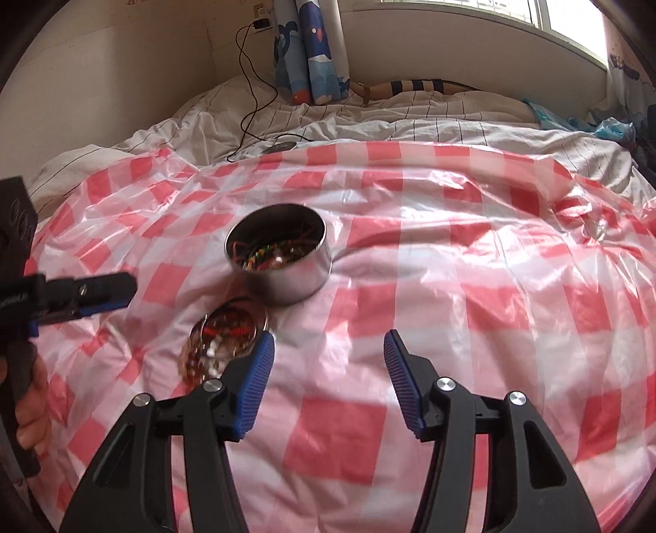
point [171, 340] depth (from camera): 20.7 centimeters.
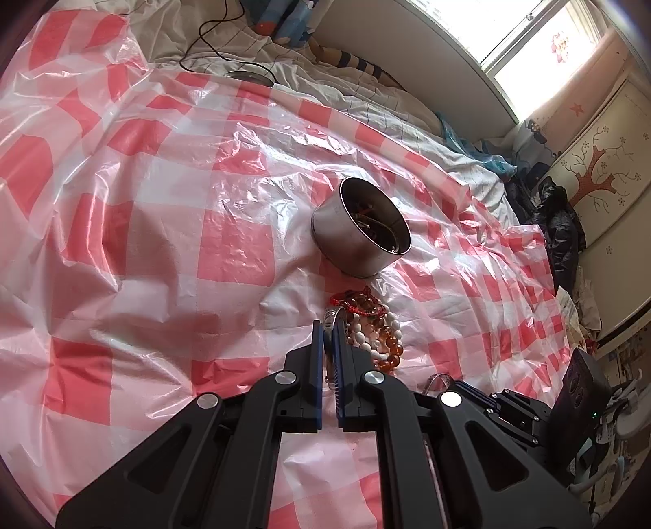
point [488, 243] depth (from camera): 57.2 centimeters.
